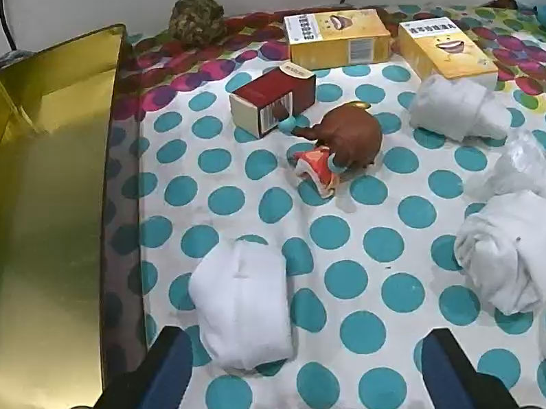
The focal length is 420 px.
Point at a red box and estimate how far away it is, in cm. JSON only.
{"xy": [283, 92], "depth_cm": 28.5}
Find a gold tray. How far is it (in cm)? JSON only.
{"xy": [1, 353], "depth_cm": 20.9}
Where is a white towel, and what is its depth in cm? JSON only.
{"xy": [516, 248], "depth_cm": 18.9}
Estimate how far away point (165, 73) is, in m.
0.361
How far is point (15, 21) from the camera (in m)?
0.370
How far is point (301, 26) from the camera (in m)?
0.337
